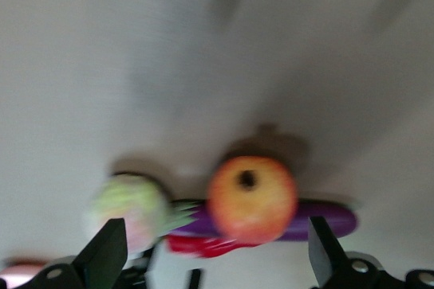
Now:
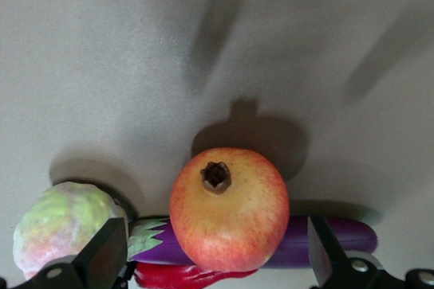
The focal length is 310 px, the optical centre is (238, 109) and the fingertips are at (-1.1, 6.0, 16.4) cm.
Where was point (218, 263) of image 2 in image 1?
[245, 238]
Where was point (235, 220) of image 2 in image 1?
[259, 209]
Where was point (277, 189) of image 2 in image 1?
[288, 189]
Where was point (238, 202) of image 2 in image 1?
[262, 198]
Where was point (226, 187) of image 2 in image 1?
[253, 187]
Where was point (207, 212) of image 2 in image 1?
[239, 204]
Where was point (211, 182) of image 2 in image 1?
[242, 183]
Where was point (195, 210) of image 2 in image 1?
[231, 202]
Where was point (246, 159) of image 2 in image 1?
[267, 166]
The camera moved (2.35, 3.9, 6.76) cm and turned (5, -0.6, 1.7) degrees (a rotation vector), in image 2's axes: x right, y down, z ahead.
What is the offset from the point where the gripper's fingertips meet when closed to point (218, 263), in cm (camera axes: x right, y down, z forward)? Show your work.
In image 1: (245, 238)
Lens distortion: small
Without the rotation = (245, 238) rotated by (-5, 0.6, -1.7) degrees = (253, 271)
Disparity in x = 253 - 218 = 35 px
Pixels from centre = 253 - 238 = 15 px
Depth = (focal length * move right - pixels from centre * move ahead) / disparity = (310 * 2.35 - 15 * 6.76) / 35 = (728.5 - 101.4) / 35 = 627.1 / 35 = 17.9 cm
Right of the camera = (x - centre x) * depth / focal length = (218 - 238) * 17.9 / 310 = -1.2 cm
Down from the camera = (y - centre y) * depth / focal length = (263 - 109) * 17.9 / 310 = 8.9 cm
From the fingertips = (right, down, depth) - fingertips = (-1.2, 8.9, 17.9) - (-1.1, 6.0, 16.4) = (-0.1, 2.9, 1.5) cm
If I closed now, would that point be between the fingertips? no
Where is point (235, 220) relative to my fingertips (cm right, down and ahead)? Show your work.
In image 1: (259, 209)
Lens distortion: small
Without the rotation = (259, 209) rotated by (-5, 0.6, -1.7) degrees = (266, 239)
Disparity in x = 266 - 235 = 31 px
Pixels from centre = 266 - 238 = 28 px
Depth = (focal length * move right - pixels from centre * move ahead) / disparity = (310 * 2.35 - 28 * 6.76) / 31 = (728.5 - 189.28) / 31 = 539.22 / 31 = 17.4 cm
Right of the camera = (x - centre x) * depth / focal length = (235 - 238) * 17.4 / 310 = -0.2 cm
Down from the camera = (y - centre y) * depth / focal length = (220 - 109) * 17.4 / 310 = 6.2 cm
From the fingertips = (right, down, depth) - fingertips = (-0.2, 6.2, 17.4) - (-1.1, 6.0, 16.4) = (0.9, 0.2, 1.0) cm
If I closed now, would that point be between the fingertips? maybe
